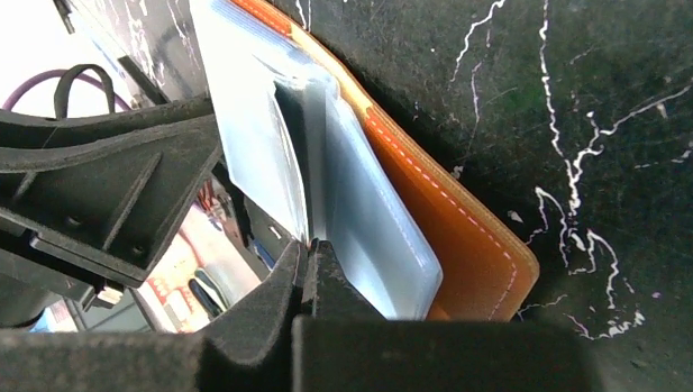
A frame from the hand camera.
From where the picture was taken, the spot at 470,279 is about twelve centimetres away.
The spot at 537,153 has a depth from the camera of ten centimetres.
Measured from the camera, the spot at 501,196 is eleven centimetres away.
